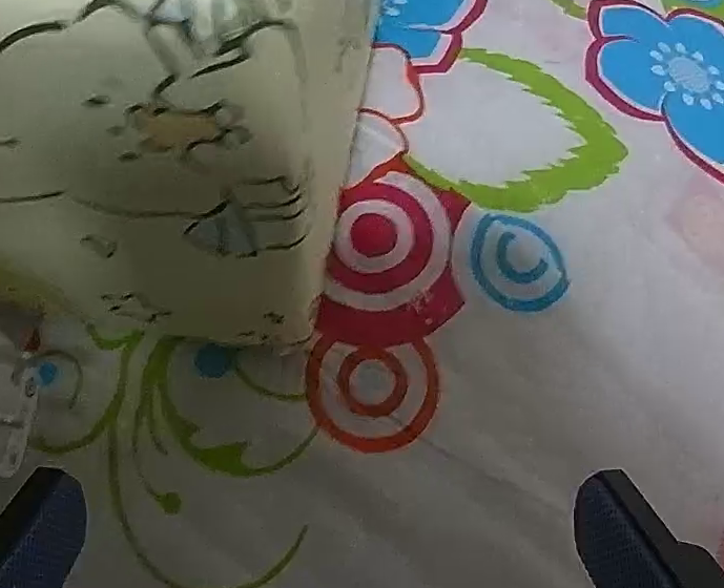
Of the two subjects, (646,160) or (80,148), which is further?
(646,160)

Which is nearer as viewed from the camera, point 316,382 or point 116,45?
point 116,45

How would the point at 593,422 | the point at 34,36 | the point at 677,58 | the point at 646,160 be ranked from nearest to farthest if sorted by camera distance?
1. the point at 34,36
2. the point at 593,422
3. the point at 646,160
4. the point at 677,58

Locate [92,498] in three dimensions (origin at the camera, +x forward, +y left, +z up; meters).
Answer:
(0.130, 0.059, -0.046)

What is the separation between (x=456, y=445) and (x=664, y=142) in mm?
113

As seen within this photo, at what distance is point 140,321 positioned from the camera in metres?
0.131

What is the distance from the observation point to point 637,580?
0.287 feet

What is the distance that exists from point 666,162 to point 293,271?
0.411ft

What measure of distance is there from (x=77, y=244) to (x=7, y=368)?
0.141ft

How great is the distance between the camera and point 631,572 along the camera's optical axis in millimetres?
90

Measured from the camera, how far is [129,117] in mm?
74

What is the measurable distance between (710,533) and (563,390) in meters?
0.051

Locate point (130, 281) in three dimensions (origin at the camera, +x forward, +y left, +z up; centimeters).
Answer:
(11.3, 4.2, 0.2)

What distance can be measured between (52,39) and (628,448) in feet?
0.449

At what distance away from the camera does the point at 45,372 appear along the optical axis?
0.142m

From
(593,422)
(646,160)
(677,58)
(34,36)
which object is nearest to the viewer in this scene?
(34,36)

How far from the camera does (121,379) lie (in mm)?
142

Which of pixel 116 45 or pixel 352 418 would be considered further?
pixel 352 418

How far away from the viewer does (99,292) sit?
11.8 centimetres

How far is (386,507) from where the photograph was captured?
0.429 feet

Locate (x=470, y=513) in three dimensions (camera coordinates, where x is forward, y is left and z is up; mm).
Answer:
(130, -23, -46)

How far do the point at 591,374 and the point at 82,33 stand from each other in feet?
0.417

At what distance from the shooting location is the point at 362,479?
0.438ft
